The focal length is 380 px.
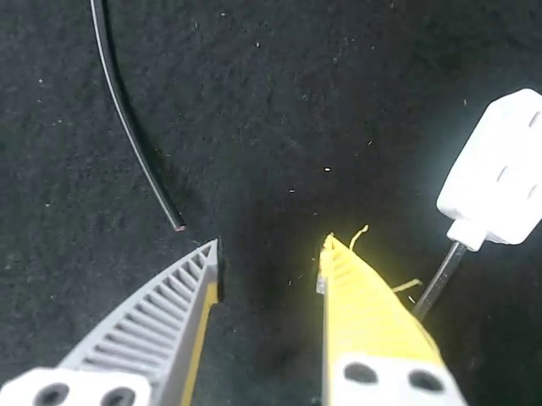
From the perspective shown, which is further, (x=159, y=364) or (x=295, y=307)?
(x=295, y=307)

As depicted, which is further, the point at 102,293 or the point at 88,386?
the point at 102,293

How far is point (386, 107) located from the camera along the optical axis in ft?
0.486

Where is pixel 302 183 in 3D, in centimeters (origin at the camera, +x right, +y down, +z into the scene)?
(1.6, -0.6, 14.6)

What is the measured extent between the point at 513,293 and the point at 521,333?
15 millimetres

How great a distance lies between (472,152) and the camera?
0.137 meters

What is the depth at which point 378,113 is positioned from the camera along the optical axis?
5.83 inches

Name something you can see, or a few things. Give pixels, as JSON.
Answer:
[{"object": "black cord", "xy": [127, 127]}]

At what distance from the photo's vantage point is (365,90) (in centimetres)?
14.9

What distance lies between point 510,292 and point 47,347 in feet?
0.565

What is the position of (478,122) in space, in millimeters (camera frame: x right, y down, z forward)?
(83, -29, 148)

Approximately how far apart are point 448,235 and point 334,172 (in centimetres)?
4.6

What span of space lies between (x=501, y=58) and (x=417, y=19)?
0.118ft

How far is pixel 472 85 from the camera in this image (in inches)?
5.86

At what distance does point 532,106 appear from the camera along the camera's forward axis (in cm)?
13.0

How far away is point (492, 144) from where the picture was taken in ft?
0.438

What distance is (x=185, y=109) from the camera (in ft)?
0.485
